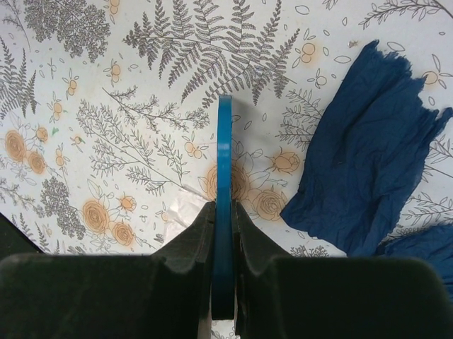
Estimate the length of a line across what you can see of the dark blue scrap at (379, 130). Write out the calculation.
True size ≈ 12.9 cm
Opposite edges: (324, 240), (410, 71)
Apparent size = √((410 − 324)² + (240 − 71)²) = 190 px
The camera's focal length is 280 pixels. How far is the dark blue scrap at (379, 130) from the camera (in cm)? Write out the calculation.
Distance from the camera = focal length × true size ÷ apparent size = 280 × 12.9 ÷ 190 = 19.0 cm
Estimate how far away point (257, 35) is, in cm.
20.8
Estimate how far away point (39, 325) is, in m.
0.029
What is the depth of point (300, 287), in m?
0.036
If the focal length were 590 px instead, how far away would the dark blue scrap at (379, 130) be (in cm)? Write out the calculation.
Distance from the camera = focal length × true size ÷ apparent size = 590 × 12.9 ÷ 190 = 40.1 cm
